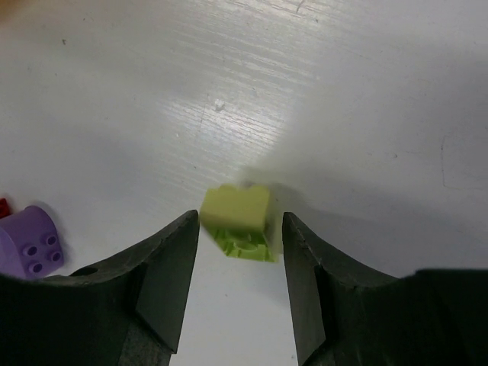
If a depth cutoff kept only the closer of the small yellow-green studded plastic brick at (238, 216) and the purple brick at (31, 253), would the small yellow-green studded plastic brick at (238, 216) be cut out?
no
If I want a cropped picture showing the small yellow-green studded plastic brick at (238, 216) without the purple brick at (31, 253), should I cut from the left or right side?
left
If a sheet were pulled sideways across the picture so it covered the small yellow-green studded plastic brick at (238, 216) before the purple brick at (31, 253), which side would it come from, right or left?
right
